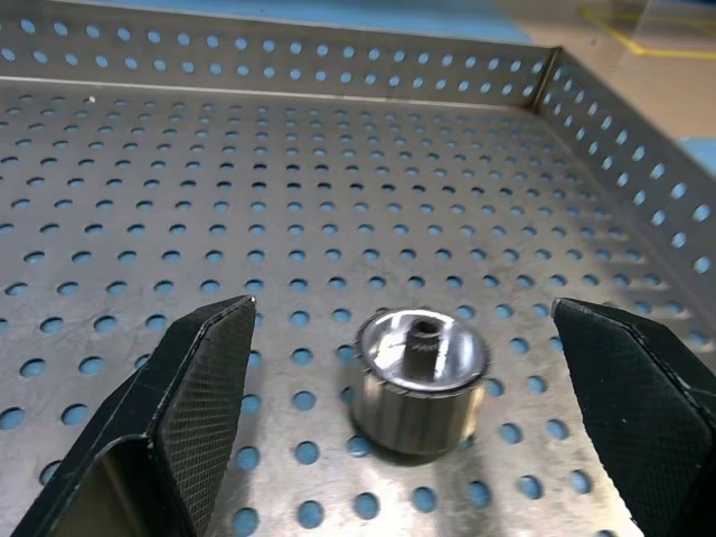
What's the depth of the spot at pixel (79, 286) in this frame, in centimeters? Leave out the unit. 15.1
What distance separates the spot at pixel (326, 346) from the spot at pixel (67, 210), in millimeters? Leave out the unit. 121
